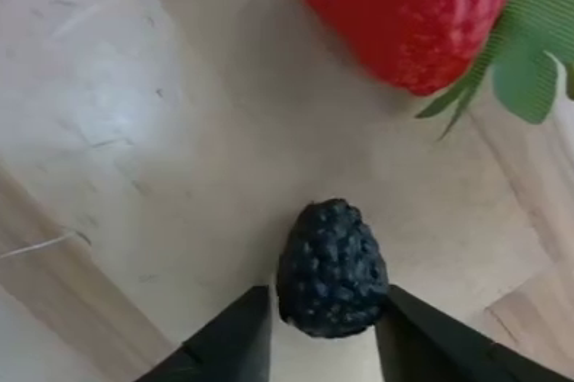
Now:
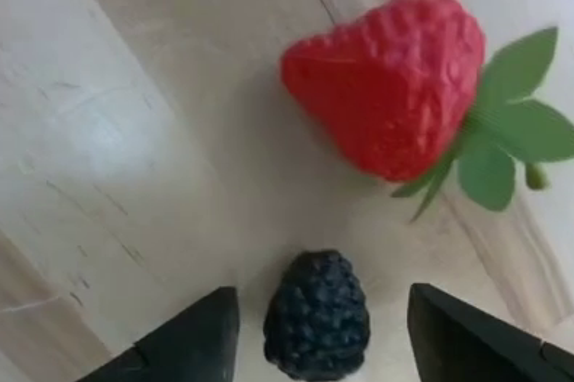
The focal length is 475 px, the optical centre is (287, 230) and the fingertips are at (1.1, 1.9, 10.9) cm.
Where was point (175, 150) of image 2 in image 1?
[183, 74]
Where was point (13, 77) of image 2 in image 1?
out of view
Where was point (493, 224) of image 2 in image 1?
[524, 146]
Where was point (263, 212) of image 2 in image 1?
[279, 141]
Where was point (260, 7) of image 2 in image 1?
out of view
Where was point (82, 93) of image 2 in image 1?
[79, 12]
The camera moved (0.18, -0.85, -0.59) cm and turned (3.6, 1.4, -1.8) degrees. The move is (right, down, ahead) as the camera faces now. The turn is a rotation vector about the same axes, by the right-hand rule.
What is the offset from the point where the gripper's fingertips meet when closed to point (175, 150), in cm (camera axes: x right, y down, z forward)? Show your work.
Match in image 1: (183, 74)
Lens distortion: small
With the camera's turn undone = (183, 74) rotated by (-3.6, -1.4, 1.8) degrees = (177, 102)
Parallax in y = 102 - 150 = -48 px
Pixels from centre = 102 - 230 = -128 px
Depth = (focal length * move down - pixels from centre * move ahead) / parallax = (475 * (-0.85) - (-128) * (-0.59)) / (-48) = (-403.75 - 75.52) / (-48) = -479.27 / (-48) = 10.0 cm
Right of the camera = (x - centre x) * depth / focal length = (175 - 287) * 10.0 / 475 = -2.4 cm
Down from the camera = (y - centre y) * depth / focal length = (150 - 230) * 10.0 / 475 = -1.7 cm
Offset = (right, down, depth) - fingertips = (-2.4, -1.7, 10.0) - (1.1, 1.9, 10.9) = (-3.5, -3.6, -0.9) cm
Is that point where the fingertips would close? no
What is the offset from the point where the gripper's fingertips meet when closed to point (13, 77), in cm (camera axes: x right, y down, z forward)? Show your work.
Match in image 1: out of view, so can't triangulate
Depth by eye ~ 9.2 cm
Right of the camera = (x - centre x) * depth / focal length = (13 - 287) * 9.2 / 475 = -5.3 cm
Down from the camera = (y - centre y) * depth / focal length = (77 - 230) * 9.2 / 475 = -3.0 cm
Offset = (right, down, depth) - fingertips = (-5.3, -3.0, 9.2) - (1.1, 1.9, 10.9) = (-6.4, -4.9, -1.7) cm
Is that point where the fingertips would close? no
